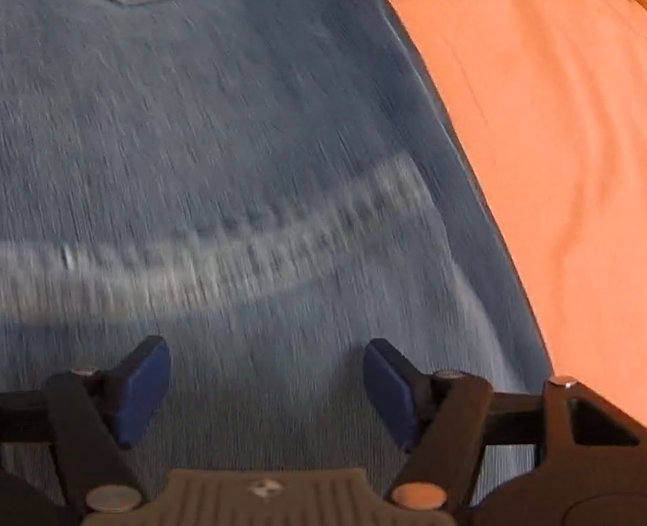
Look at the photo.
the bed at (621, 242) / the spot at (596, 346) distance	8.0 cm.
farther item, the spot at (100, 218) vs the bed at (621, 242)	The bed at (621, 242).
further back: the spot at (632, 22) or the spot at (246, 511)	The spot at (632, 22).
